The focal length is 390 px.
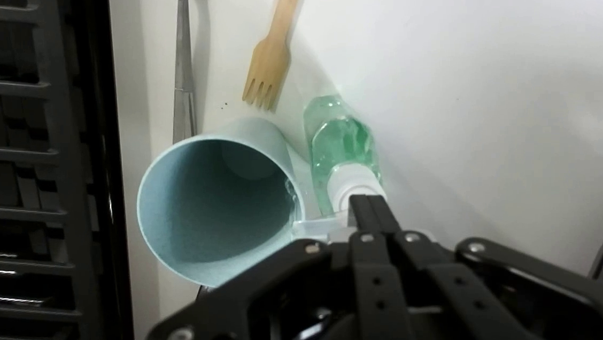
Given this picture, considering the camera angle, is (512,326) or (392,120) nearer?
(512,326)

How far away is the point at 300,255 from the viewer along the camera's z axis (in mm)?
116

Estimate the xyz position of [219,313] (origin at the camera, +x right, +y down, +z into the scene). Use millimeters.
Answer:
(-19, 34, 92)

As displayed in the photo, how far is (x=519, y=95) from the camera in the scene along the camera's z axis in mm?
309

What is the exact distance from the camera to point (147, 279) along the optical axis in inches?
14.88

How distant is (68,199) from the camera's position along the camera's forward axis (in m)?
0.31

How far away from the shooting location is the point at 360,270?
0.10 m

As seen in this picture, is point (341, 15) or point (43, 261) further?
point (43, 261)

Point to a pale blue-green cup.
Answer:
(268, 135)

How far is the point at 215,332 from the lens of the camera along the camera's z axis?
86 millimetres

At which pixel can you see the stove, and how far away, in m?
[11,151], 0.300 m

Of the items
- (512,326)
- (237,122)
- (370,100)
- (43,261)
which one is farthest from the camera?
(43,261)

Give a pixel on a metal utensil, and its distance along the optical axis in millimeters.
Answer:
(183, 60), 300 millimeters

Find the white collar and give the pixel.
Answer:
[352, 181]

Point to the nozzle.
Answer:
[319,227]

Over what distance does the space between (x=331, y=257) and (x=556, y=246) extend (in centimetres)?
31.9

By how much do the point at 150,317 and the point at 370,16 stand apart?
0.35 metres

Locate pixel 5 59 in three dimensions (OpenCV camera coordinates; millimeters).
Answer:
(-241, -90, 317)

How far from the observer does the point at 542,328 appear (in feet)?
0.34

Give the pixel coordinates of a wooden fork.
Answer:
[271, 54]

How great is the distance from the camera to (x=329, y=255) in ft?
0.40

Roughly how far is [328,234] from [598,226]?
312mm

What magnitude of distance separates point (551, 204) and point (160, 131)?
1.108 feet
